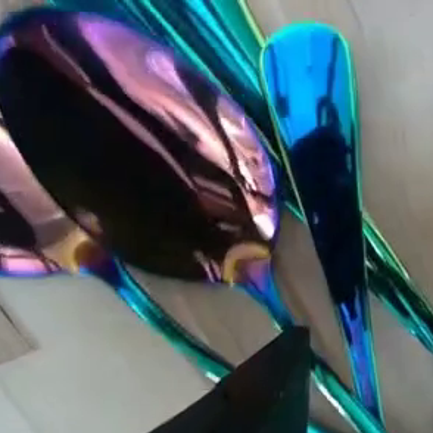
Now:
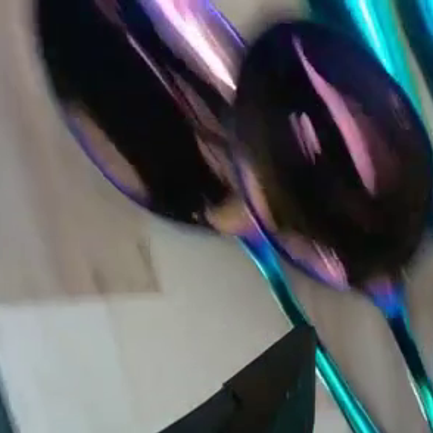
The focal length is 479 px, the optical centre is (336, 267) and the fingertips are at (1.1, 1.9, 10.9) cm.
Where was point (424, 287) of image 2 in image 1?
[295, 259]
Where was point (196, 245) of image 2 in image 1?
[57, 293]
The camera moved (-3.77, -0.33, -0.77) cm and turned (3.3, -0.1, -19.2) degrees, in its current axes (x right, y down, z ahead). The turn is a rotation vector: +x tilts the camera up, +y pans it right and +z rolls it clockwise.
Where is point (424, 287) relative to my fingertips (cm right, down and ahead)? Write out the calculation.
Same point in image 1: (295, 259)
Lens distortion: small
Without the rotation = (295, 259) rotated by (-3.3, 0.1, 19.2) degrees = (296, 273)
Shift in x = 296 - 424 = -128 px
Pixels from centre = 296 - 336 = -40 px
Depth = (focal length * move right - pixels from centre * move ahead) / shift = (479 * (-3.77) - (-40) * (-0.77)) / (-128) = (-1805.83 - 30.8) / (-128) = -1836.63 / (-128) = 14.3 cm
Right of the camera = (x - centre x) * depth / focal length = (424 - 336) * 14.3 / 479 = 2.6 cm
Down from the camera = (y - centre y) * depth / focal length = (287 - 267) * 14.3 / 479 = 0.6 cm
Offset = (right, down, depth) - fingertips = (2.6, 0.6, 14.3) - (1.1, 1.9, 10.9) = (1.5, -1.3, 3.4) cm
Between the fingers? no
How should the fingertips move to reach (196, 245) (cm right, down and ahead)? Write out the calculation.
Same point in image 1: (57, 293)
Lens distortion: small
Without the rotation = (57, 293) rotated by (-3.3, 0.1, 19.2) degrees = (61, 227)
Shift in x = 61 - 196 = -135 px
Pixels from centre = 61 - 336 = -275 px
Depth = (focal length * move right - pixels from centre * move ahead) / shift = (479 * (-3.77) - (-275) * (-0.77)) / (-135) = (-1805.83 - 211.75) / (-135) = -2017.58 / (-135) = 14.9 cm
Right of the camera = (x - centre x) * depth / focal length = (196 - 336) * 14.9 / 479 = -4.4 cm
Down from the camera = (y - centre y) * depth / focal length = (245 - 267) * 14.9 / 479 = -0.7 cm
Offset = (right, down, depth) - fingertips = (-4.4, -0.7, 14.9) - (1.1, 1.9, 10.9) = (-5.5, -2.6, 4.0) cm
Between the fingers? no
